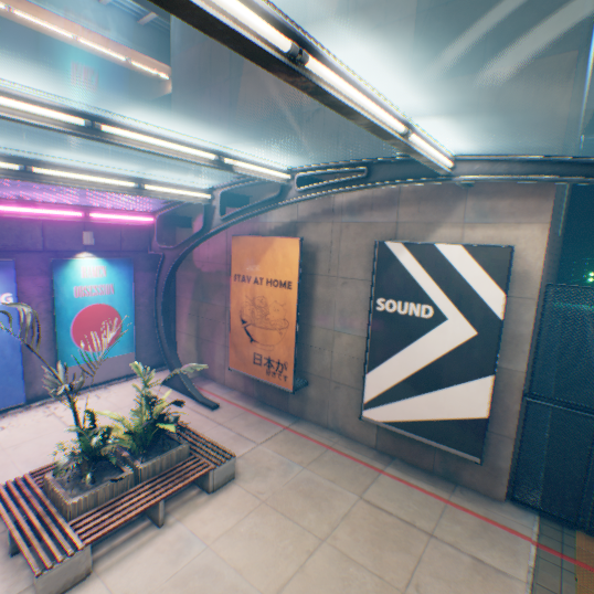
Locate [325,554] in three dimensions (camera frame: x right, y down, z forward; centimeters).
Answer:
(48, 457, 628)

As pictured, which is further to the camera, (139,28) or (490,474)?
(139,28)

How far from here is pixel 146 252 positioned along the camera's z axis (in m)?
13.0

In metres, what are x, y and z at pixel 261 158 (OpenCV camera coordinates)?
(-1.15, -4.34, 11.03)

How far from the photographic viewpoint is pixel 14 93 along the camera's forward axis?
13.3ft

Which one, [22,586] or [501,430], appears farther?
[501,430]

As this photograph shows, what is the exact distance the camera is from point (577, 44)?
6.55m

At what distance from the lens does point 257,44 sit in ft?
7.61

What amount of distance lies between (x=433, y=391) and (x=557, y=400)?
2.31 meters

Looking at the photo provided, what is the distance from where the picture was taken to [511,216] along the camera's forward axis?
736cm

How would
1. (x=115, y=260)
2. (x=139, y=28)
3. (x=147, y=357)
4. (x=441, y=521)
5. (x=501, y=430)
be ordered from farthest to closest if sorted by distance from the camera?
(x=139, y=28) → (x=147, y=357) → (x=115, y=260) → (x=501, y=430) → (x=441, y=521)

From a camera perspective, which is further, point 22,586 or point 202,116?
point 202,116

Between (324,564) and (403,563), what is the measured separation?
1.40 meters

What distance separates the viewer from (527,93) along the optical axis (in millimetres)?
7020

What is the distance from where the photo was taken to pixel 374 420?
8641mm

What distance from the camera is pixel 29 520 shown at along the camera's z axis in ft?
19.3

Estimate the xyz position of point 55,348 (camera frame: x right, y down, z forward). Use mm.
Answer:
(-7676, 1627, 10839)

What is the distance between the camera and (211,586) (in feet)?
18.1

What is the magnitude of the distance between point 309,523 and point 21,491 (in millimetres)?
5760

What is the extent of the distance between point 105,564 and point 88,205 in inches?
390

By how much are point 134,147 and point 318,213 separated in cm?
562

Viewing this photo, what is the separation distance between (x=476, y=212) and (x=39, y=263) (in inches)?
468

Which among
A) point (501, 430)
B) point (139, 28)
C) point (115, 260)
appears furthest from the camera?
point (139, 28)
